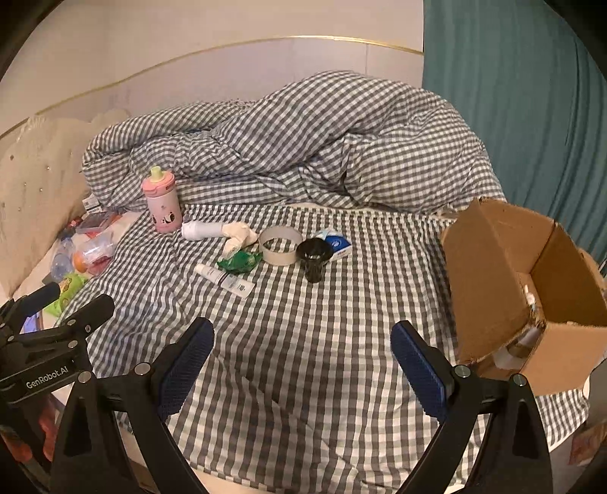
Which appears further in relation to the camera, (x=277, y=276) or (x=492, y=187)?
(x=492, y=187)

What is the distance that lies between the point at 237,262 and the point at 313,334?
6.65 inches

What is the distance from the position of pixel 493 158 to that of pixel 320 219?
1.587 metres

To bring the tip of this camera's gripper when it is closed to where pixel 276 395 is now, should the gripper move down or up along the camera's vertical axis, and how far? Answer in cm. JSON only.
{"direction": "down", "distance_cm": 12.4}

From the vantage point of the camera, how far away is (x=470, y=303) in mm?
237

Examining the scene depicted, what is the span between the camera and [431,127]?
17.67 inches

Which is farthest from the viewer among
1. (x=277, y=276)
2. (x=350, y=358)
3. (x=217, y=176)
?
(x=217, y=176)

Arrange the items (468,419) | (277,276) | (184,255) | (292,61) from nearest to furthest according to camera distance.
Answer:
(468,419), (277,276), (184,255), (292,61)

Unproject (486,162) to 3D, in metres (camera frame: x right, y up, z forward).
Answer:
(0.491, 0.250, 0.451)

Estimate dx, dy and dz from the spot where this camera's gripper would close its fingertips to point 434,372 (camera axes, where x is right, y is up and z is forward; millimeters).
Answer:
(46, -6, -62)

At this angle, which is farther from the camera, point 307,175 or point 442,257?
point 307,175

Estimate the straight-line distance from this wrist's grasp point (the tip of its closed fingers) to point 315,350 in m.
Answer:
0.179

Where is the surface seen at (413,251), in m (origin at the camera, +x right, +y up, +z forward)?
(0.208, 0.007, 0.412)

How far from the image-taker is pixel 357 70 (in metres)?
0.931

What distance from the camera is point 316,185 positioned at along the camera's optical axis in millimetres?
566

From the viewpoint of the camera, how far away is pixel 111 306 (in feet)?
0.407

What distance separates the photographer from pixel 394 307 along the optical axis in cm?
33.4

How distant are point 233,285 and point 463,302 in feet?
1.132

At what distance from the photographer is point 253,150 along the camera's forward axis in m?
0.483

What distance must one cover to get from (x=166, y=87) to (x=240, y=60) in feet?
1.751

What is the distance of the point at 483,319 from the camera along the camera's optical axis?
0.205 meters

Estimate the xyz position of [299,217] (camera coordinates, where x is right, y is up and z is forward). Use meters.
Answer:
(-0.009, 0.082, 0.515)

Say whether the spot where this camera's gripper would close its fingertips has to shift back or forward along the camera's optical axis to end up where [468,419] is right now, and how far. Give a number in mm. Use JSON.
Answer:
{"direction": "back", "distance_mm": 87}

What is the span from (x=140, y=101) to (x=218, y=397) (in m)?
1.811

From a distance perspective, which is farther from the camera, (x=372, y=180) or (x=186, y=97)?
(x=186, y=97)

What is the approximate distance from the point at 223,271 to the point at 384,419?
334 millimetres

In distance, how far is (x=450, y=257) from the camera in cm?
32.5
